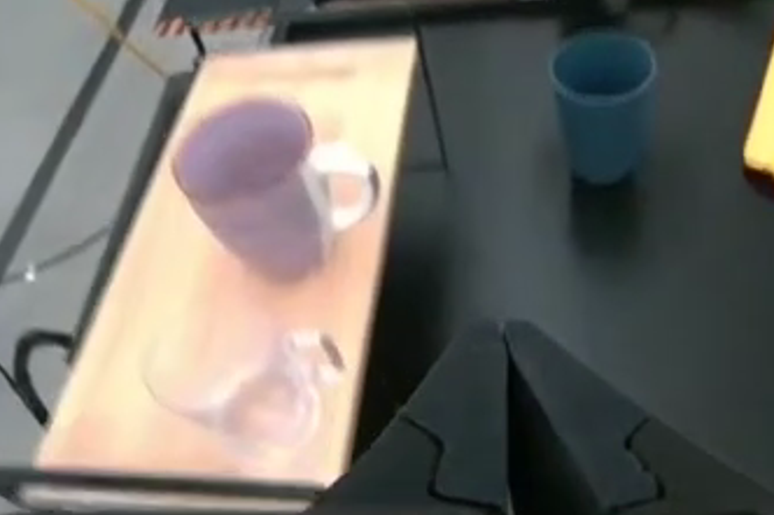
Stitching this image onto the right end of a panorama, would the blue cup at pixel x=604, y=59 sit nearer the stitch line than the far edge? -> no
Using only one horizontal arrow key, which one, right or left, walks a crosshair from the small handle at pixel x=329, y=164 onto the blue cup at pixel x=604, y=59? -> right
With y growing downward, would a filter keeping objects whose y is greater than the y of the small handle at pixel x=329, y=164 keep the blue cup at pixel x=604, y=59? -> no
